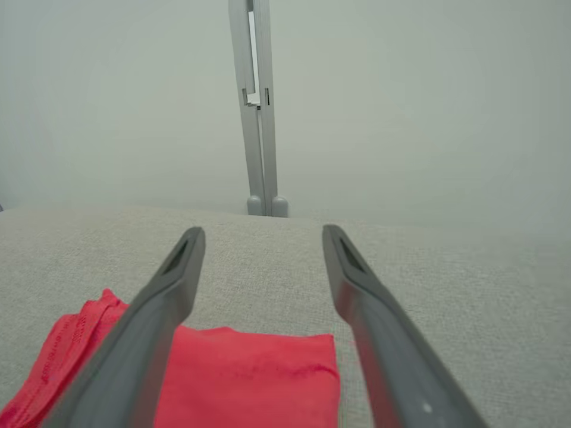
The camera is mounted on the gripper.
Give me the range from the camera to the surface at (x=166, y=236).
0.389 meters.
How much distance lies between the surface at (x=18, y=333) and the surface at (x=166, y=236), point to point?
0.187 meters.
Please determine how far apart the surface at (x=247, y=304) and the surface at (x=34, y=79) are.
0.883 meters.
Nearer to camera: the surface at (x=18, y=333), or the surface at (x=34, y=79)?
The surface at (x=18, y=333).
